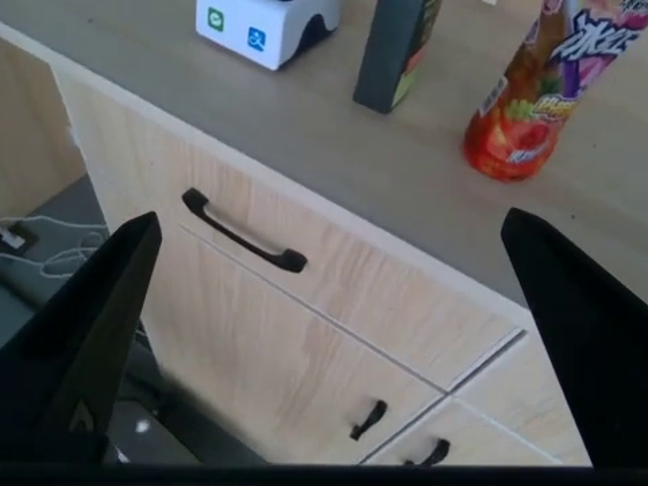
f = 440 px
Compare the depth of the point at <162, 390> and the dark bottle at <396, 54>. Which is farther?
The point at <162, 390> sits farther back.
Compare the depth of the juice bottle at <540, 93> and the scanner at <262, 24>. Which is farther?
The scanner sits farther back.
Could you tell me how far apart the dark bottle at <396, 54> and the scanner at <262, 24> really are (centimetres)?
Somewhere around 11.3 cm.
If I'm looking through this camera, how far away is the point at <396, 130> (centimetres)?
Estimated at 36.8 cm.
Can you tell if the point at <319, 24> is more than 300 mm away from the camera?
yes
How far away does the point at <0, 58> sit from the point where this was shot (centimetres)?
Estimated at 102.3 cm.
